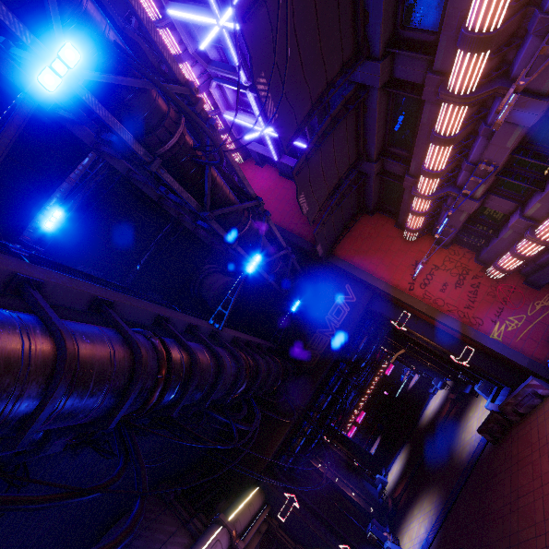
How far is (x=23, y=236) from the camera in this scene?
107ft

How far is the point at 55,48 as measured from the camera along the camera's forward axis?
13.9 ft

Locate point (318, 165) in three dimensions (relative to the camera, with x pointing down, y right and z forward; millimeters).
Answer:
(-4285, 1758, 11731)

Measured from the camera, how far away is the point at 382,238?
18068 mm

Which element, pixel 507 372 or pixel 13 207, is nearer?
pixel 13 207

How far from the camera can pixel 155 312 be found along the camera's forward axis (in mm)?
7658

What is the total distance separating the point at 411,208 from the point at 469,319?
667cm

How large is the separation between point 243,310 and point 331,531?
14778mm

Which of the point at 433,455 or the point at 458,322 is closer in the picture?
the point at 458,322

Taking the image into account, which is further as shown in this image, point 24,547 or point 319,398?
point 319,398

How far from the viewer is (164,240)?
1581 centimetres

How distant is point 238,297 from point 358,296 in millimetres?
8278

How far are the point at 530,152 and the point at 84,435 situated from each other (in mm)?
14840

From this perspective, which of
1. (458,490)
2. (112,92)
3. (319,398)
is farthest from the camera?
(319,398)

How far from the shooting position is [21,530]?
818cm

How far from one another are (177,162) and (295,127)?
3.77m

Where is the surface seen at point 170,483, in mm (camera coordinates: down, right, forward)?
(10478, -5198, 14591)

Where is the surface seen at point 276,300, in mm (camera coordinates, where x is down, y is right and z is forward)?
(1875, 149, 21136)

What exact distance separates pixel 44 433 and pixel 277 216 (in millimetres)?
17270

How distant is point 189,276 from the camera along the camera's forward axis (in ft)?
62.3

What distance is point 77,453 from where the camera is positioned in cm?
850

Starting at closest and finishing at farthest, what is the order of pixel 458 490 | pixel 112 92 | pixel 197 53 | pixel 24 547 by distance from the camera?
pixel 112 92, pixel 24 547, pixel 197 53, pixel 458 490

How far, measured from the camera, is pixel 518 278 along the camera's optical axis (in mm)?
15396
